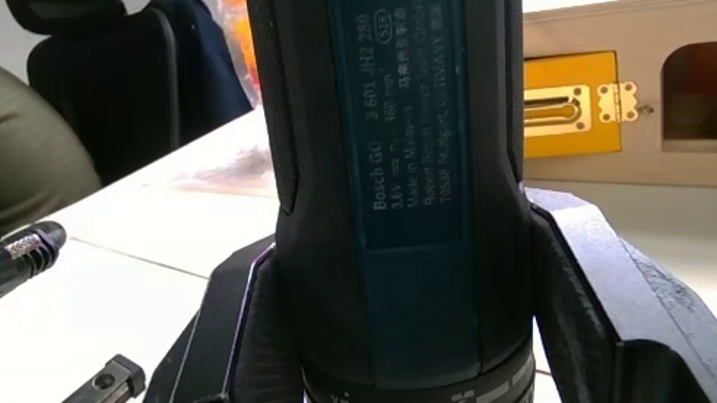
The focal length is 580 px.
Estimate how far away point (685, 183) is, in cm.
30.6
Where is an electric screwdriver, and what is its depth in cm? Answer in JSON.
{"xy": [386, 15], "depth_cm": 6.3}
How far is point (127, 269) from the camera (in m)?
0.422
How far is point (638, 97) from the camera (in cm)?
29.8
